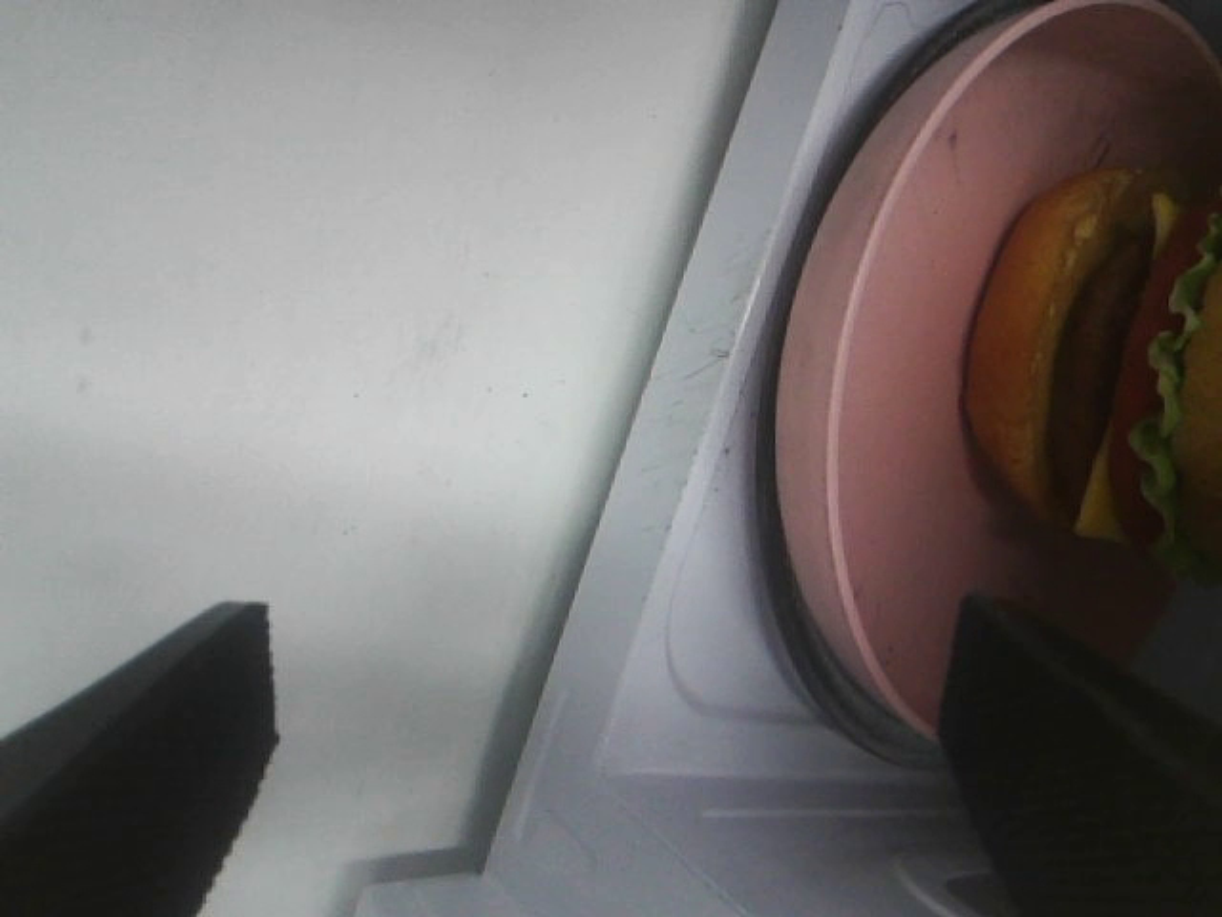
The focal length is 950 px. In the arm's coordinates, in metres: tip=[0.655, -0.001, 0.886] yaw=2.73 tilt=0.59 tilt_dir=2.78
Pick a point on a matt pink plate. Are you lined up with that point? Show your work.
Matt pink plate: pixel (900, 440)
Going straight down, the gripper lands at: (279, 391)
Offset right in the picture ≈ 0.148 m
Offset up in the picture ≈ -0.022 m
Picture right, in the arm's axes = (cos(yaw), sin(yaw)) = (cos(2.73), sin(2.73)) = (-0.916, 0.400)
Picture up, in the arm's axes = (-sin(yaw), cos(yaw)) = (-0.400, -0.916)
Move = offset right × picture right + offset up × picture up = 0.148 × (-0.916, 0.400) + (-0.022) × (-0.400, -0.916) = (-0.127, 0.079) m
Goal = tip + move = (0.655, -0.001) + (-0.127, 0.079) = (0.528, 0.078) m
Distance to move = √((-0.127)² + 0.079²) = 0.150 m
Lined up (within 0.02 m)? 0.150 ≥ 0.02, so no
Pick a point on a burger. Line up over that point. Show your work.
Burger: pixel (1051, 384)
Going straight down, the gripper lands at: (279, 391)
Offset right in the picture ≈ 0.166 m
Offset up in the picture ≈ -0.001 m
Picture right, in the arm's axes = (cos(yaw), sin(yaw)) = (cos(2.73), sin(2.73)) = (-0.916, 0.400)
Picture up, in the arm's axes = (-sin(yaw), cos(yaw)) = (-0.400, -0.916)
Move = offset right × picture right + offset up × picture up = 0.166 × (-0.916, 0.400) + (-0.001) × (-0.400, -0.916) = (-0.152, 0.067) m
Goal = tip + move = (0.655, -0.001) + (-0.152, 0.067) = (0.503, 0.066) m
Distance to move = √((-0.152)² + 0.067²) = 0.166 m
Lined up to begin with (within 0.02 m)? 0.166 ≥ 0.02, so no
